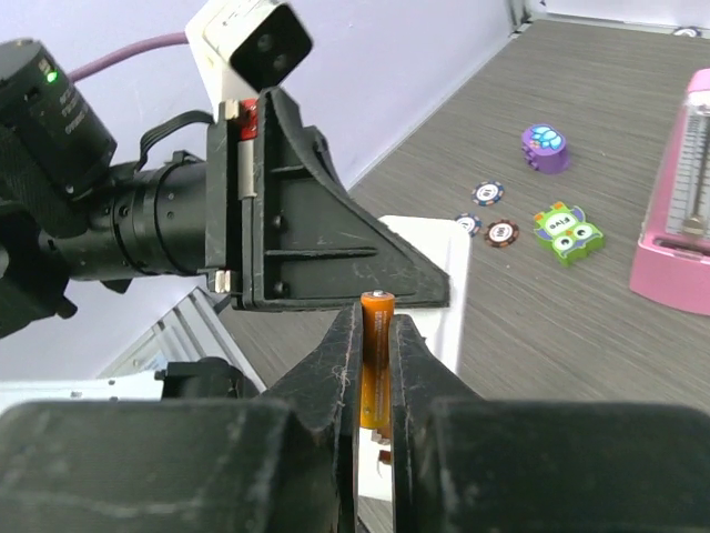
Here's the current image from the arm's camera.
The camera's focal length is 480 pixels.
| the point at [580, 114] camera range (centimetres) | 61 |
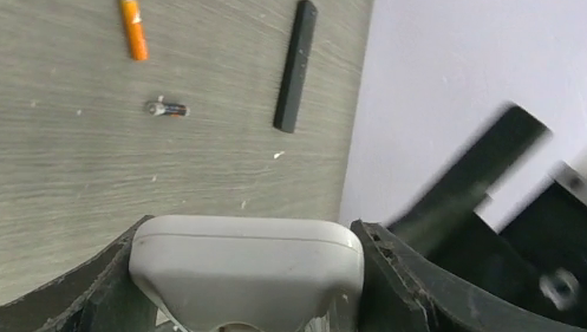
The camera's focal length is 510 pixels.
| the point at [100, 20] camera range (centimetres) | 32 |
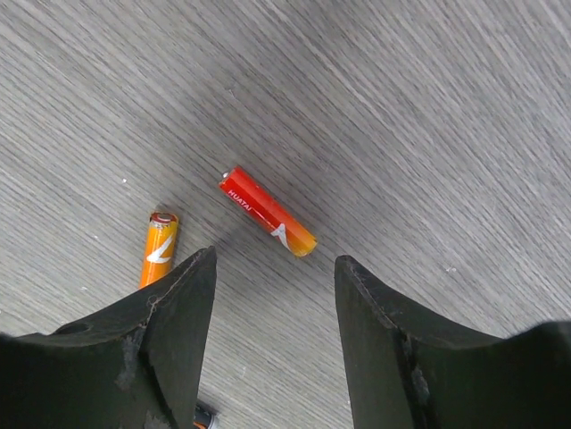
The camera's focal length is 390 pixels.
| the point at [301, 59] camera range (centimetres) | 13 |
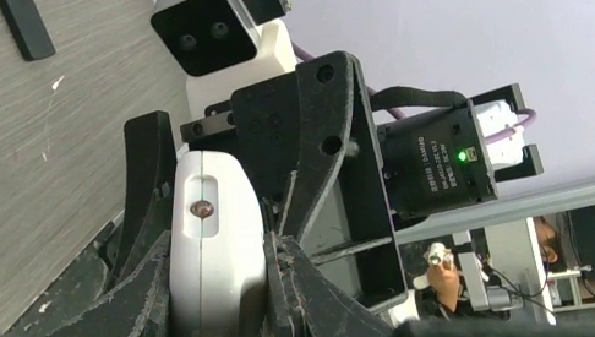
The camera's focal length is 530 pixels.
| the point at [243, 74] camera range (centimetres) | 26 |
